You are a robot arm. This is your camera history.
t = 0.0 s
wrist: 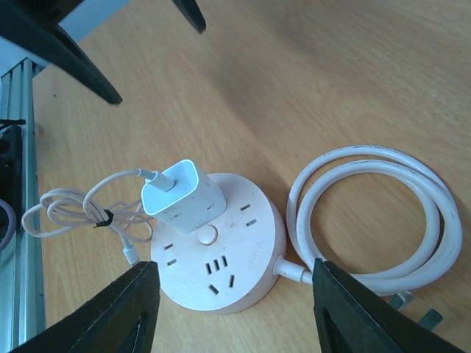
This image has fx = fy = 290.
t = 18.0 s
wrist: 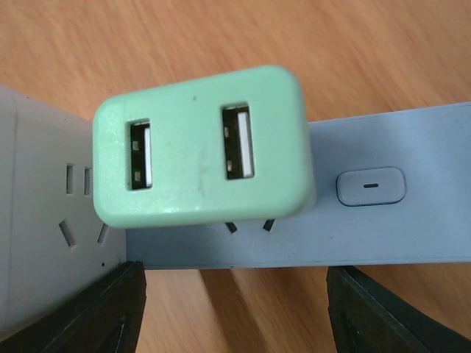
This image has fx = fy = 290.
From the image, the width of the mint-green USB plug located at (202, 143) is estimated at 0.025 m.
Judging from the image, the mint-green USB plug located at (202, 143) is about 0.041 m long.
